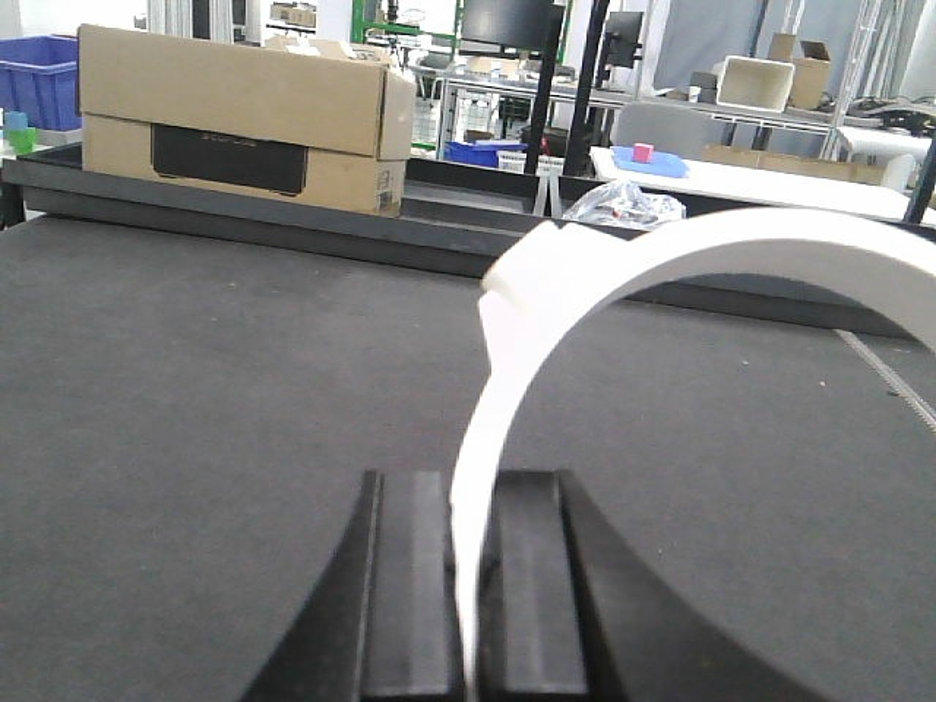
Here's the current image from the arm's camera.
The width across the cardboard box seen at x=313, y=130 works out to 21.4 cm.
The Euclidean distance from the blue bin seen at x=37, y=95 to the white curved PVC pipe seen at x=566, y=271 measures 190.4 cm.
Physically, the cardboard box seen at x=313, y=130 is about 49.5 cm in length.
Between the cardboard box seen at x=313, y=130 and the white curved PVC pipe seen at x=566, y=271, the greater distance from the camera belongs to the cardboard box.
